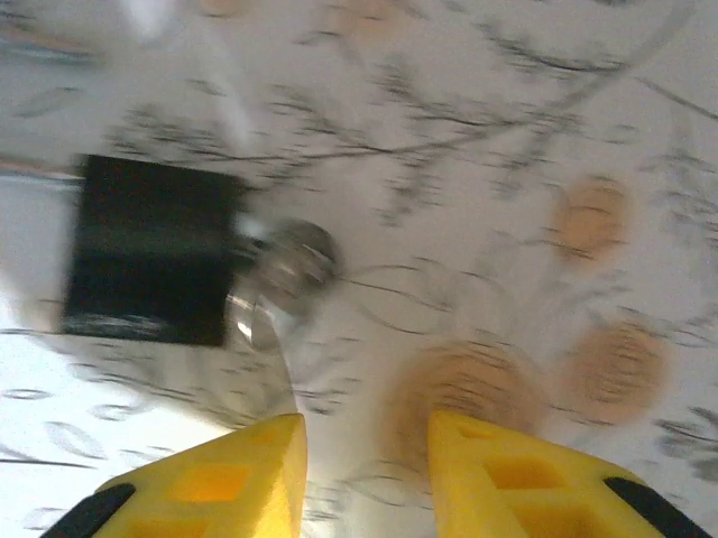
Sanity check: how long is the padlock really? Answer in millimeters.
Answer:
49 millimeters.
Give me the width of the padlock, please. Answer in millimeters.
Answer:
34 millimeters.
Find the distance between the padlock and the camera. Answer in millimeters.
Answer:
82 millimeters.
